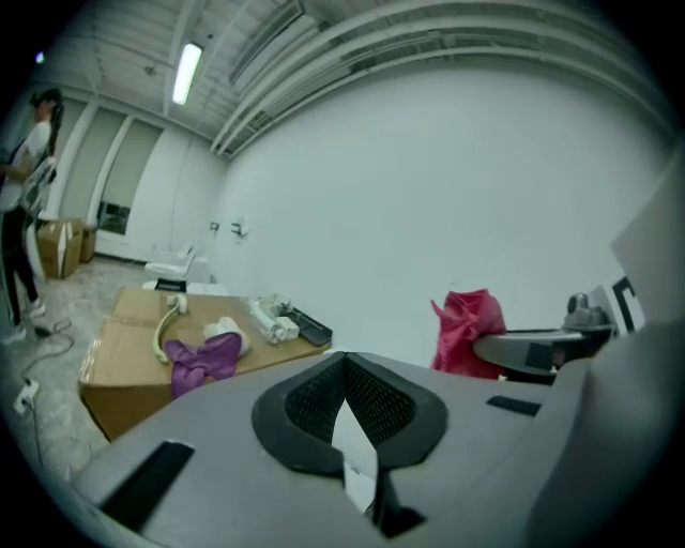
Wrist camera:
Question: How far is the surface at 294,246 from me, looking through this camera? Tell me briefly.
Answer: 95.1 cm or so.

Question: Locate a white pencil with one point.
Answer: No white pencil in view, so I can't say.

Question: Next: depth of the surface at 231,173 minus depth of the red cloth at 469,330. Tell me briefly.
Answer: 216.7 cm behind.

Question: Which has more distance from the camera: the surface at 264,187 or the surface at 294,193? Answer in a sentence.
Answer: The farther one is the surface at 264,187.

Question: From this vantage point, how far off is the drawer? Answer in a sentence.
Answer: I don't see any drawer in this image.

